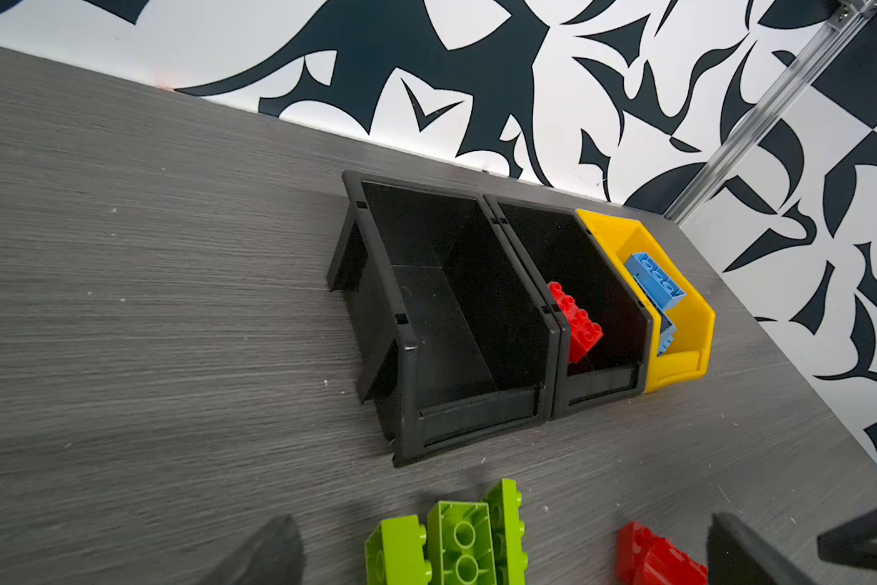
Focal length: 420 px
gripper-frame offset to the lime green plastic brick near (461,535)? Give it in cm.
1.9 centimeters to the left; 12.7 centimeters down; 9.3 centimeters forward

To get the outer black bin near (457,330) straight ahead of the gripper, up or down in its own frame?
down

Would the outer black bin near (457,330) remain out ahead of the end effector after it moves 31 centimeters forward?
no

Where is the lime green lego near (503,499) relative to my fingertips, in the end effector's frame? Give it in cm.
0.5 centimeters to the right; 11.8 centimeters down; 10.9 centimeters forward

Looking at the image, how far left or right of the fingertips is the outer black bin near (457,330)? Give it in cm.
3.3 centimeters to the left

